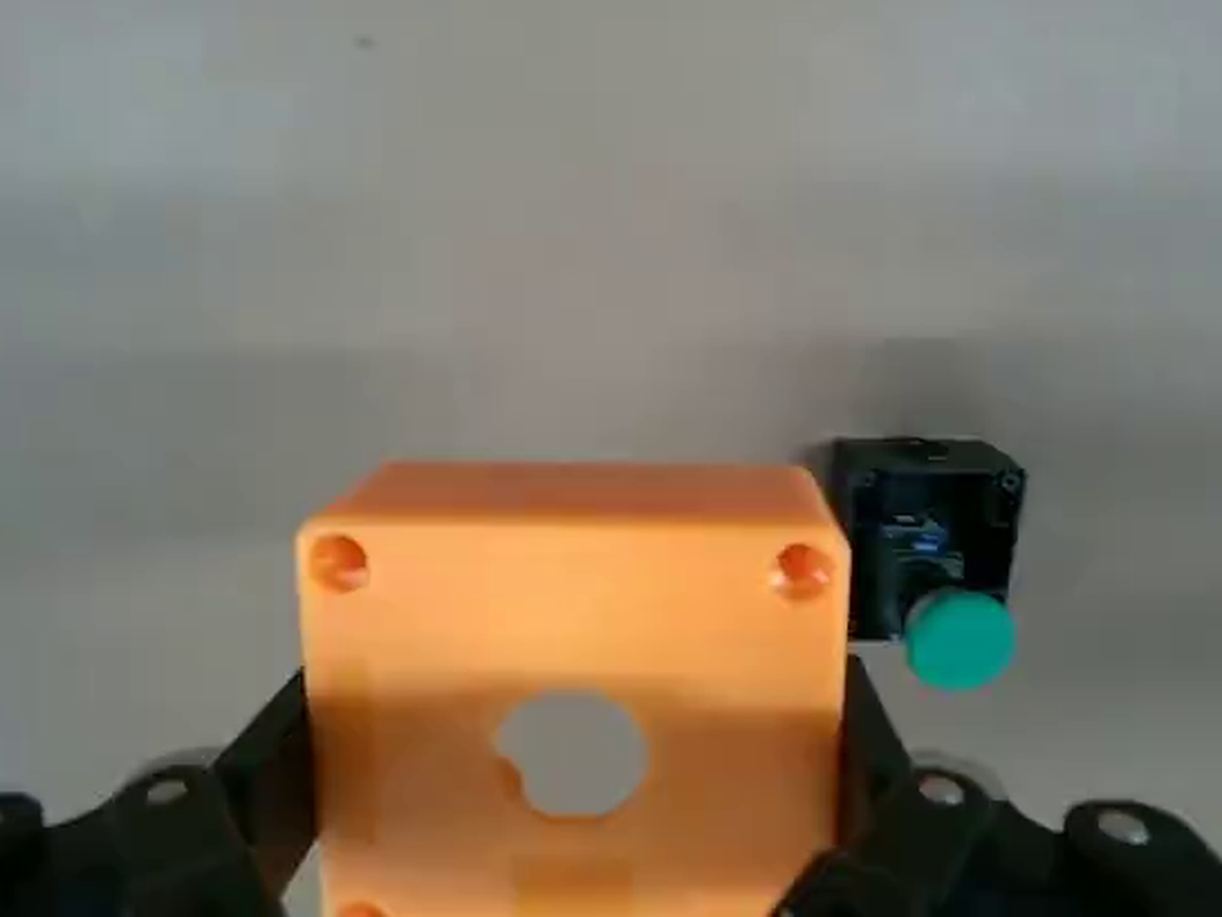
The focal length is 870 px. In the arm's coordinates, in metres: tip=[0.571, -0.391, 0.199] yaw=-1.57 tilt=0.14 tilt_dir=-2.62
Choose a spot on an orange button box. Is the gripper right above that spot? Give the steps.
Orange button box: at (575, 615)
Spot straight below the gripper: (590, 673)
Gap right in the picture ≈ -0.001 m
Gap up in the picture ≈ 0.028 m
Picture right, in the arm's axes = (cos(yaw), sin(yaw)) = (cos(-1.57), sin(-1.57)) = (0.001, -1.000)
Picture up, in the arm's axes = (-sin(yaw), cos(yaw)) = (1.000, 0.001)
Move = gap right * picture right + gap up * picture up = -0.001 * (0.001, -1.000) + 0.028 * (1.000, 0.001) = (0.028, 0.001) m
New position = tip + move = (0.571, -0.391) + (0.028, 0.001) = (0.599, -0.390) m
Distance to move = sqrt(0.028^2 + 0.001^2) = 0.028 m
Lined up (within 0.02 m)? 0.028 >= 0.02, so no
